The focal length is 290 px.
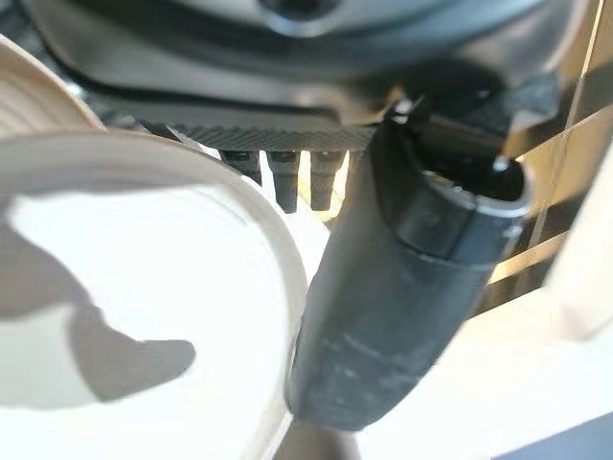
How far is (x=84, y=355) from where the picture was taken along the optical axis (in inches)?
5.48

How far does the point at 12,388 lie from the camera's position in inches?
4.91

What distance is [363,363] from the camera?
7.7 centimetres

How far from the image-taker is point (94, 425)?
138 mm

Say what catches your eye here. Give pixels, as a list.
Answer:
- plate (134, 287)

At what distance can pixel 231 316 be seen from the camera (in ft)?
0.537

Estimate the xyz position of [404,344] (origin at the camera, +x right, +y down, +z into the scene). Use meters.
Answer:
(0.020, 0.025, 0.069)

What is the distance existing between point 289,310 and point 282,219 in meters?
0.055

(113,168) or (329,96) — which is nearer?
(329,96)

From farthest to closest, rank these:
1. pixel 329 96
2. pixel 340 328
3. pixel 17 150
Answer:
pixel 17 150
pixel 340 328
pixel 329 96

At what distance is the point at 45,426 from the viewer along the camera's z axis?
5.09 inches

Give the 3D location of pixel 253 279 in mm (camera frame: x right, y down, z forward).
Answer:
(-38, 22, 167)

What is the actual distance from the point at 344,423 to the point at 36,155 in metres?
0.160

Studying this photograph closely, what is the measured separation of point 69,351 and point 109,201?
73 mm

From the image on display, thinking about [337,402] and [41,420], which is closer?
[337,402]

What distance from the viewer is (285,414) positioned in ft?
0.529

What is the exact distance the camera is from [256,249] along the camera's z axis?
16.5 centimetres
